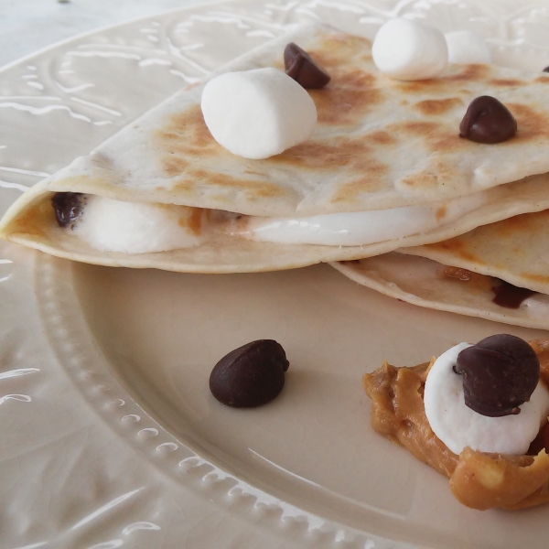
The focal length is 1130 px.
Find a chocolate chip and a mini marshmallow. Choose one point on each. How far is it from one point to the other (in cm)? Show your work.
Chocolate chip: at (498, 374), depth ≈ 11.4 cm
Mini marshmallow: at (258, 112), depth ≈ 13.8 cm
Difference in the image plane ≈ 3.9 cm
Depth difference = 13.8 − 11.4 = 2.4 cm
Total distance = √(difference in the image plane² + depth difference²) = √(3.9² + 2.4²) = 4.6 cm
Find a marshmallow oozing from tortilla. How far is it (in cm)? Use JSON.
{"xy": [137, 226], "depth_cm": 14.1}
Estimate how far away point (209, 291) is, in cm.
14.6
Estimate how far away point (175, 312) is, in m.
0.142
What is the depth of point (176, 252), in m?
0.143
